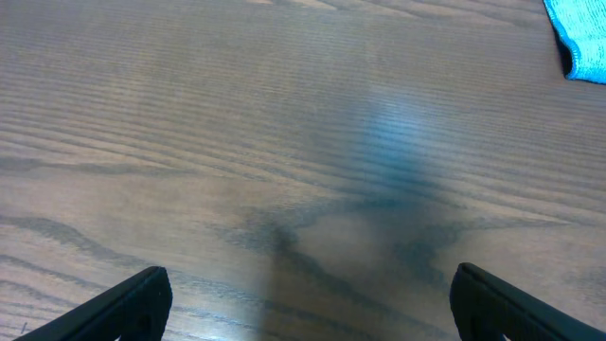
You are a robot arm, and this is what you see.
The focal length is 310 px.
Please find the distance between the cloth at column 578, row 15 and the gripper's fingertips.
Options: 57 cm | 97 cm | 34 cm | 164 cm
34 cm
